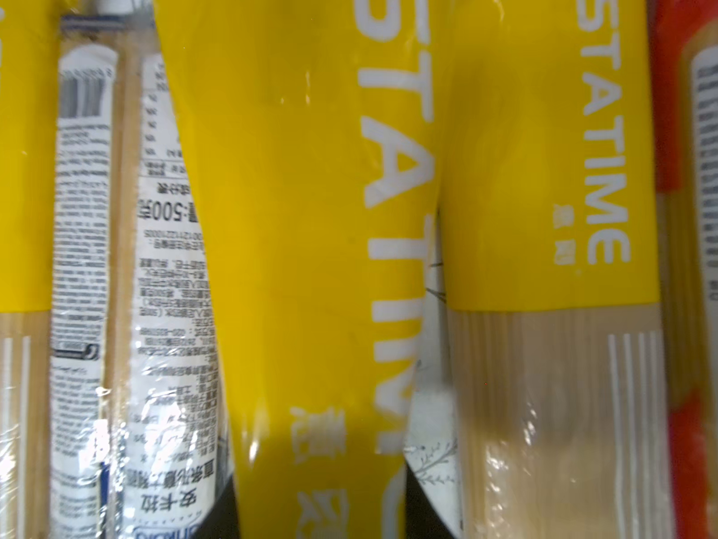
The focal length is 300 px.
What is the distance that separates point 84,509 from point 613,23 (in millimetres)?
285

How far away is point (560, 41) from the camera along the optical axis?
12.6cm

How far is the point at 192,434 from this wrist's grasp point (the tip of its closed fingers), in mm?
70

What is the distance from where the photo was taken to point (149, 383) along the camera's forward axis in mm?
119

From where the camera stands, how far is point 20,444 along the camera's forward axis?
11.9cm

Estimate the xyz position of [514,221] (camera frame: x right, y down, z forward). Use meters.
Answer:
(0.061, -0.018, 0.129)

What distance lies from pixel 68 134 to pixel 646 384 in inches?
10.20

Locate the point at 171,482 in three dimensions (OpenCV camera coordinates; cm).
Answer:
(-8.1, 8.5, 12.3)

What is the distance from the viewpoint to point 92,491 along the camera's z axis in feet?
0.389

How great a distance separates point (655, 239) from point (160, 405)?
21.2 centimetres

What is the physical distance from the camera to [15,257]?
116 millimetres

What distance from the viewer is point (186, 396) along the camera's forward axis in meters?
0.123

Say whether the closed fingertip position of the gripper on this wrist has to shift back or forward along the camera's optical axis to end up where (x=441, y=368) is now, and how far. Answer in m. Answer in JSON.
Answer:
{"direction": "forward", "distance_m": 0.061}

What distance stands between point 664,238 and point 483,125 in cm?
9.0

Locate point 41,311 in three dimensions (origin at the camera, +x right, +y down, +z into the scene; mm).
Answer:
(-144, 18, 121)

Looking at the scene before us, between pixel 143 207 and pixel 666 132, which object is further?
pixel 666 132

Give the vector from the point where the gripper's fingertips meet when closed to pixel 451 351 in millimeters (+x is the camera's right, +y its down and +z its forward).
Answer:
(55, -12, 55)

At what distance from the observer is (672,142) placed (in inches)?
5.50

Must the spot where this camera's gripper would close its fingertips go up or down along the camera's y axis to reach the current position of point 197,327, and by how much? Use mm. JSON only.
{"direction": "up", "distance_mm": 25}

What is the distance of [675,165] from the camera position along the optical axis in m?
0.140

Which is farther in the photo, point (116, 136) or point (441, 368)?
point (441, 368)

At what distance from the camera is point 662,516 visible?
0.446 feet

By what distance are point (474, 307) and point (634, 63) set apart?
0.354 ft

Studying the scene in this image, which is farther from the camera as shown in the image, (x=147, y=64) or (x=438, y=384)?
(x=438, y=384)

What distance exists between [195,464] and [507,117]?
19.0 cm
